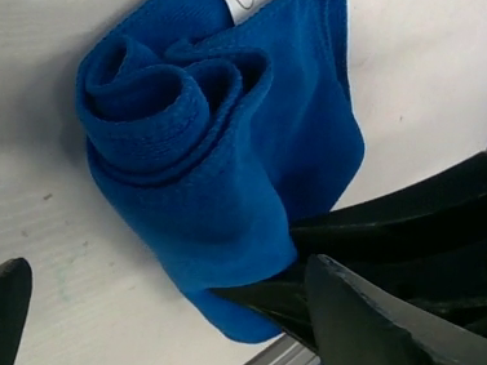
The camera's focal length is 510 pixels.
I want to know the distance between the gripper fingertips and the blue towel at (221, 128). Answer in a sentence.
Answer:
It measures 0.043 m.
